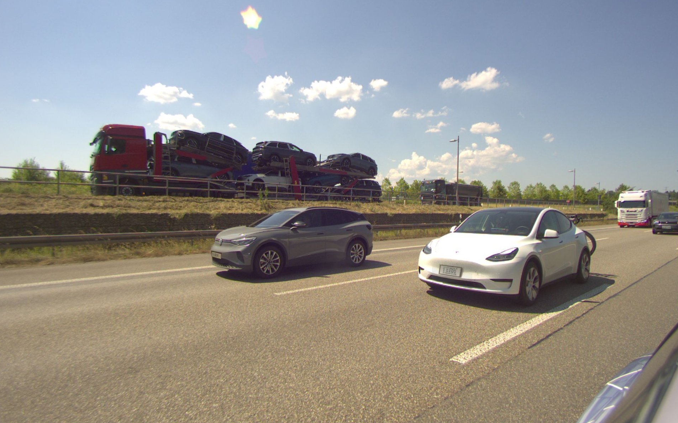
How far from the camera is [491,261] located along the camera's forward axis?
18.7 ft

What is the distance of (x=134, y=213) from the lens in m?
14.1

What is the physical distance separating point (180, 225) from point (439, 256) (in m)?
12.5

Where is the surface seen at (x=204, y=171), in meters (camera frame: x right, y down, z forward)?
(-7.70, -2.20, 20.10)

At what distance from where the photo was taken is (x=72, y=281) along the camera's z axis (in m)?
7.39

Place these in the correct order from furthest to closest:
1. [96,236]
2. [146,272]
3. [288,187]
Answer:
[288,187] > [96,236] > [146,272]

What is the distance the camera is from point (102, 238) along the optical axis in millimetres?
10849

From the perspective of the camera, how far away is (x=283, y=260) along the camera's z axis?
8.23 m

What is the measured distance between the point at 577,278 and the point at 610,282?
58 centimetres

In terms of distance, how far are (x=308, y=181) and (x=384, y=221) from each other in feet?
19.9

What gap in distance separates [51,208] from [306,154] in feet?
49.6

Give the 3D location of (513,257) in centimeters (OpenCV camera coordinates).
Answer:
(276, 71, 562)

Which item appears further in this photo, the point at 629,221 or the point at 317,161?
the point at 629,221

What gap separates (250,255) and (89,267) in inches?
180

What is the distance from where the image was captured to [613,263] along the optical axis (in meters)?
10.1

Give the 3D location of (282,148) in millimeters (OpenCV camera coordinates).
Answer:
(-3788, -4043, 23445)

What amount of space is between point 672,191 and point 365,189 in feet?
137

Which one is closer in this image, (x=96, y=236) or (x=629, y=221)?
(x=96, y=236)

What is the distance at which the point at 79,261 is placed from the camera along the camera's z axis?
32.8 ft

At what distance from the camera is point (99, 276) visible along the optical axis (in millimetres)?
7911

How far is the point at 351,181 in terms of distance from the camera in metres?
27.5

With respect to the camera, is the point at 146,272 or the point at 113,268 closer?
the point at 146,272

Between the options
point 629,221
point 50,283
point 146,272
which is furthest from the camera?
point 629,221
